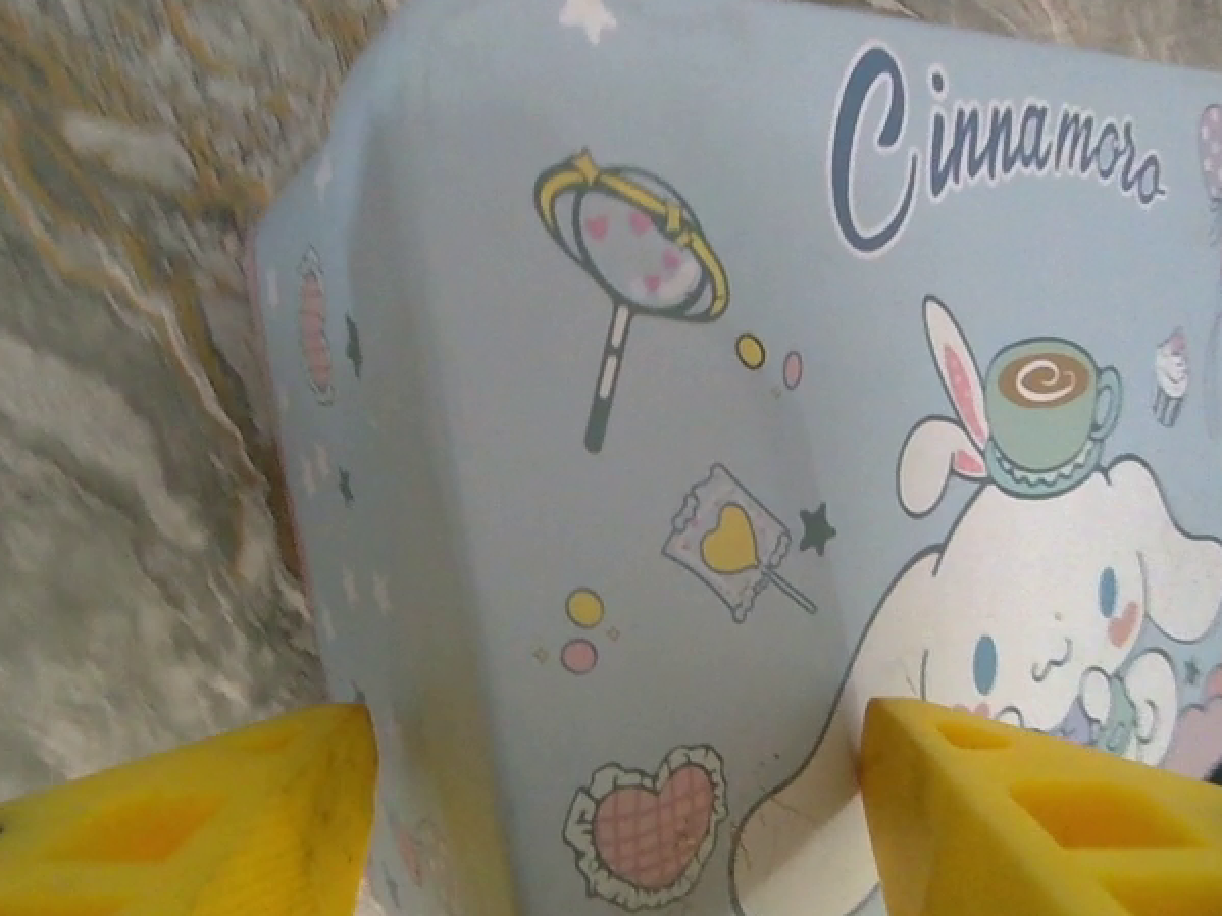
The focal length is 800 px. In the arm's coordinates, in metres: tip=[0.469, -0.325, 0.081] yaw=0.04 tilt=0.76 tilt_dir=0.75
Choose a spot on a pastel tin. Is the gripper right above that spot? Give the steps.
Pastel tin: at (755, 464)
Going straight down, the gripper lands at: (612, 745)
Gap right in the picture ≈ 0.009 m
Gap up in the picture ≈ 0.033 m
Picture right, in the arm's axes = (cos(yaw), sin(yaw)) = (cos(0.04), sin(0.04)) = (0.999, 0.040)
Picture up, in the arm's axes = (-sin(yaw), cos(yaw)) = (-0.040, 0.999)
Move = gap right × picture right + gap up × picture up = 0.009 × (0.999, 0.040) + 0.033 × (-0.040, 0.999) = (0.008, 0.033) m
Target = tip + move = (0.469, -0.325) + (0.008, 0.033) = (0.477, -0.292) m
Length of the move = √(0.008² + 0.033²) = 0.034 m
Lined up (within 0.02 m)? 0.034 ≥ 0.02, so no
